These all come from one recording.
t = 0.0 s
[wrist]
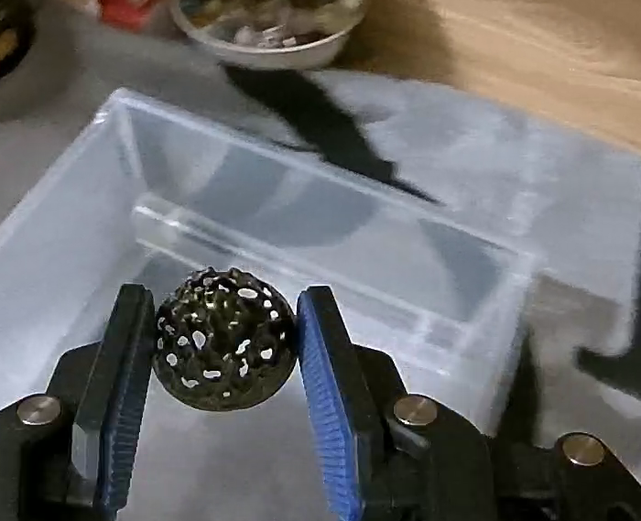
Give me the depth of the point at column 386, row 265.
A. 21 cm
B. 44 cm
A.

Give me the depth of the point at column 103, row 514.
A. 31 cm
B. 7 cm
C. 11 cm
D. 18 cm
B.

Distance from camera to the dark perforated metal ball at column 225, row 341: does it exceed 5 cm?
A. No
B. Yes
B.

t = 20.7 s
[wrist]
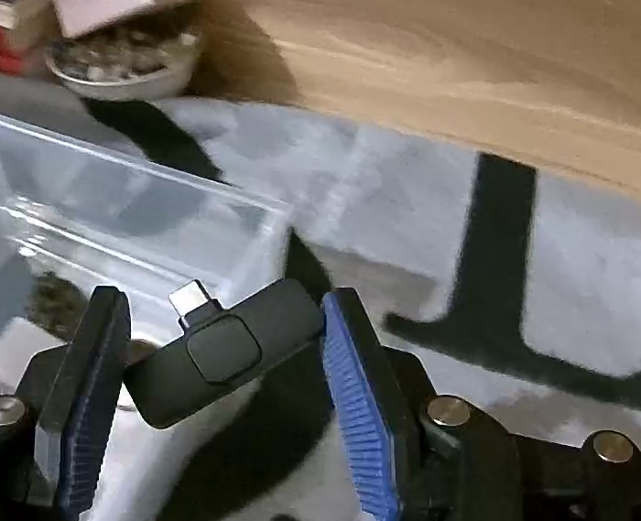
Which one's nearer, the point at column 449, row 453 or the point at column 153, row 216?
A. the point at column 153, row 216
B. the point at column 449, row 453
B.

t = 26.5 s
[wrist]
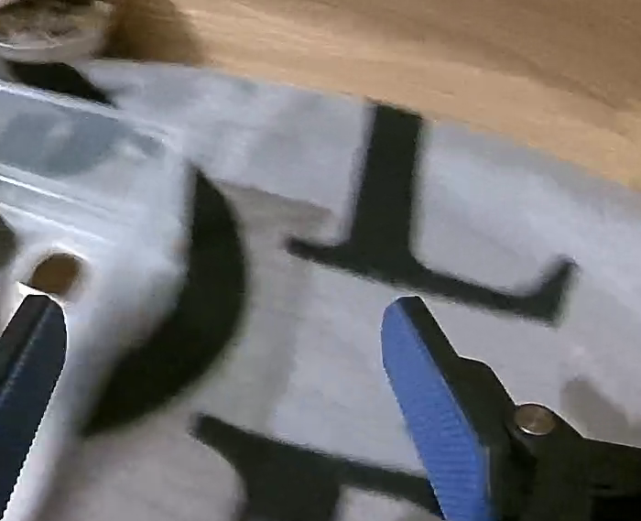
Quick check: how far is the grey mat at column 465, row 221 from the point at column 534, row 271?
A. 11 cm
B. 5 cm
B.

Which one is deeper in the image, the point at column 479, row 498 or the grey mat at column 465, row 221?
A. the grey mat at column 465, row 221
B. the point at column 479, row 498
A.

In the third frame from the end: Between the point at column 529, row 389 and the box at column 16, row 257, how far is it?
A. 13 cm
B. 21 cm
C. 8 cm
B.

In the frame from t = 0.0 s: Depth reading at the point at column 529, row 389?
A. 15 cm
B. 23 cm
B.

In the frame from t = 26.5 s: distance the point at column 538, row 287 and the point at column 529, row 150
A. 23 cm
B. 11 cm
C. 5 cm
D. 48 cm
B.

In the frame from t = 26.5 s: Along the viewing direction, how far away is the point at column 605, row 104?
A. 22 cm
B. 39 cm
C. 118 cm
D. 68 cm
B.

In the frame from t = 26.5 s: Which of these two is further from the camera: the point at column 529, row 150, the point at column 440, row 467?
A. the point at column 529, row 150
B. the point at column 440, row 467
A.

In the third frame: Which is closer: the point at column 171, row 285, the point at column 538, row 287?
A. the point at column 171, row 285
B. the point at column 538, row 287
A.

